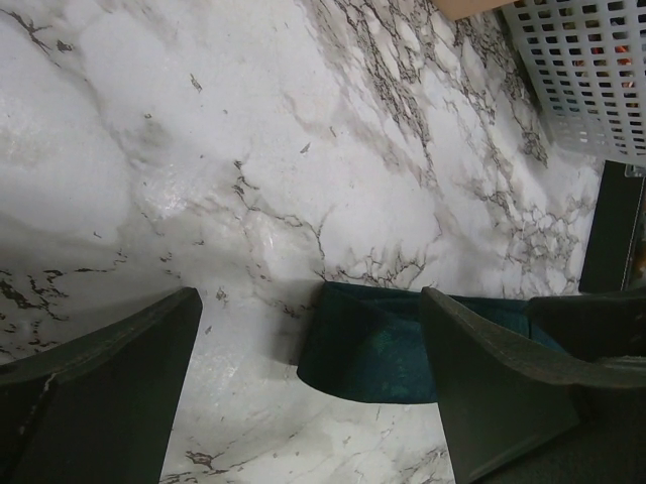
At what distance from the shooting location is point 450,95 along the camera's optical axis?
0.257 m

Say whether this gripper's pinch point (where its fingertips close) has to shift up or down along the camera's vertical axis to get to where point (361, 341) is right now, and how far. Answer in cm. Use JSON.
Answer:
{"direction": "down", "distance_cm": 2.2}

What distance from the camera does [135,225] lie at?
13.6cm

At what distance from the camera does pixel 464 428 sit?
0.103m

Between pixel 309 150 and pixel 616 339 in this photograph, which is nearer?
pixel 309 150

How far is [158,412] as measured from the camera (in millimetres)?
114

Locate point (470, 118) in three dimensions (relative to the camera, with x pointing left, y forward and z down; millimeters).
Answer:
(-102, 277, -90)

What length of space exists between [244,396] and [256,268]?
5.8 cm

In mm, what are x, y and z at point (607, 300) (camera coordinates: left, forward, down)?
(-182, 254, 35)

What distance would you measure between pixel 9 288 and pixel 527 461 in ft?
0.459

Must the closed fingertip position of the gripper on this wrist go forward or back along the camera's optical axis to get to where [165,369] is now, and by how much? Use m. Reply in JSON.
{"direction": "back", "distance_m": 0.031}

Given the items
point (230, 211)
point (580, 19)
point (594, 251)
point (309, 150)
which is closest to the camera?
point (230, 211)

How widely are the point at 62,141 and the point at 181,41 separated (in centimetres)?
5.4

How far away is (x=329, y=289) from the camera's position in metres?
0.189

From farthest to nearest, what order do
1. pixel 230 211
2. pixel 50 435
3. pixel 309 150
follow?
pixel 309 150 → pixel 230 211 → pixel 50 435

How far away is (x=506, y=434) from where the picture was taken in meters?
0.080

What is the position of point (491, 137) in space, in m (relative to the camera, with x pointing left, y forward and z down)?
(-0.126, 0.300, -0.083)

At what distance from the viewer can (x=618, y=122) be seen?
30.0cm

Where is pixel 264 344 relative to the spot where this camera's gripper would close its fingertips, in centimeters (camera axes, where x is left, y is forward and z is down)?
(2.1, 3.0, 2.5)

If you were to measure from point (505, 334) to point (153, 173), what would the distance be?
0.122 m

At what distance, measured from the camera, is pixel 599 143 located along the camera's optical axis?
0.334m

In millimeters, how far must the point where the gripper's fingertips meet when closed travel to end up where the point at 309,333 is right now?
48

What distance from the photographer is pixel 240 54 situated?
155 millimetres

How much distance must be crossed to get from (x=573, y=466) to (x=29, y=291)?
0.466 ft

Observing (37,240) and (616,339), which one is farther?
(616,339)

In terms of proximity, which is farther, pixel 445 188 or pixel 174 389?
pixel 445 188

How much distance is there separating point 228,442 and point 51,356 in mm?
109
